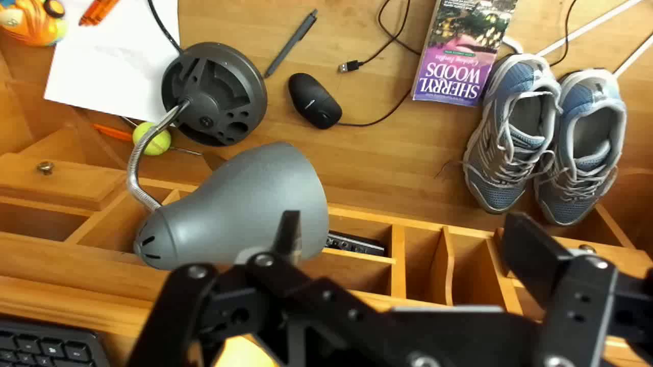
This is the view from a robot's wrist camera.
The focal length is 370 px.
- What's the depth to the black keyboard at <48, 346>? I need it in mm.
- around 340 mm
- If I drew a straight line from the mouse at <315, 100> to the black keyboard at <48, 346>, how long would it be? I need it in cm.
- around 46.1 cm
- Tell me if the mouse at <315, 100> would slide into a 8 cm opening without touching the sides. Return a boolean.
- true
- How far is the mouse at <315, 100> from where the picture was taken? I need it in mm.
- around 617 mm
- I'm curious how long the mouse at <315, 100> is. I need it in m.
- around 0.107 m
